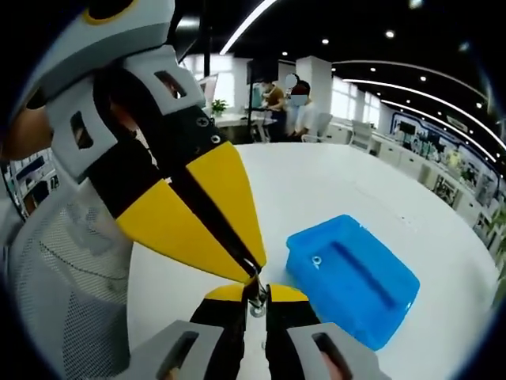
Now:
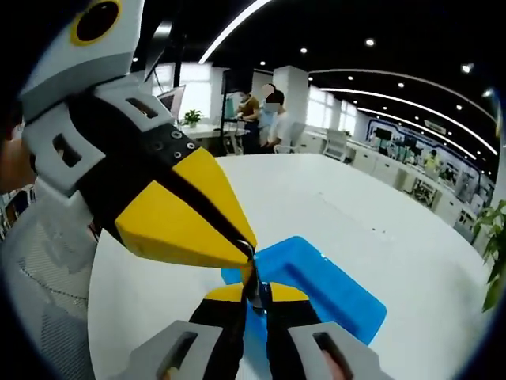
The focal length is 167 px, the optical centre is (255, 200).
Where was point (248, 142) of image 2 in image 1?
[275, 132]
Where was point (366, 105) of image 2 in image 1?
[389, 98]
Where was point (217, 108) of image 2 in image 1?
[241, 98]
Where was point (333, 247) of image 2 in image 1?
[370, 230]
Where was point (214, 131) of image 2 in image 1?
[241, 120]
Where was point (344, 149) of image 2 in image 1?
[369, 141]
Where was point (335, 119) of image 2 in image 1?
[359, 110]
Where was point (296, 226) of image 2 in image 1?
[336, 210]
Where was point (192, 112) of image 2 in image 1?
[217, 101]
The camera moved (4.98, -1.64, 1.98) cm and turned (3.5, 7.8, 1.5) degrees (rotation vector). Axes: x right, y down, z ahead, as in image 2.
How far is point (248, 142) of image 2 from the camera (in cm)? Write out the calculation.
Same point in image 1: (275, 132)
Lens distortion: too large to triangulate
Depth ≈ 232.9 cm
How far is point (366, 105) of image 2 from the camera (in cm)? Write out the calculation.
Same point in image 1: (389, 98)
Lens distortion: too large to triangulate
Depth ≈ 416.8 cm
